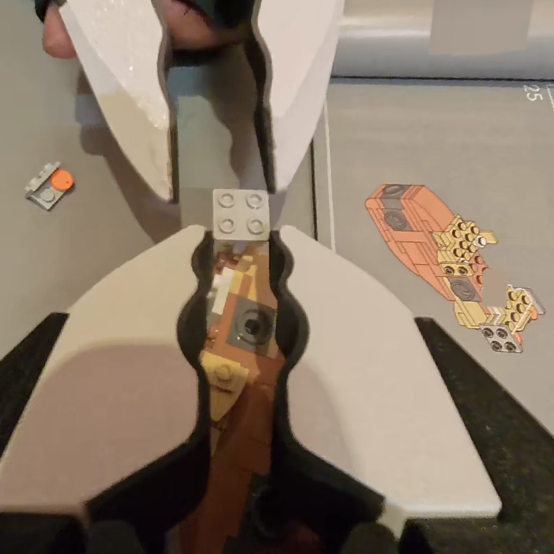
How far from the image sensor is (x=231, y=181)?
0.20m

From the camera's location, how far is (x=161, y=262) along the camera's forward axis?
10.8 cm

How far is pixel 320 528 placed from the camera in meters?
0.08

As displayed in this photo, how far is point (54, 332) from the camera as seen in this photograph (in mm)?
88

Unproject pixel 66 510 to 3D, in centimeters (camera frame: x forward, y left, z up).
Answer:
(6.1, 2.7, -2.9)

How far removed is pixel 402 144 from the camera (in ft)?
0.69

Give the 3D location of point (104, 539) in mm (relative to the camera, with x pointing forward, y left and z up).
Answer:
(58, 21, -31)

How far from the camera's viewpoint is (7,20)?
23.1 centimetres

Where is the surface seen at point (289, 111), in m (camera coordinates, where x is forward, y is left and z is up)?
(0.133, -0.002, 0.045)

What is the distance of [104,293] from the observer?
0.321 ft

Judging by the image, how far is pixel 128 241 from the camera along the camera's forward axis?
7.24 inches

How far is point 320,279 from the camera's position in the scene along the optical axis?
10.5 cm
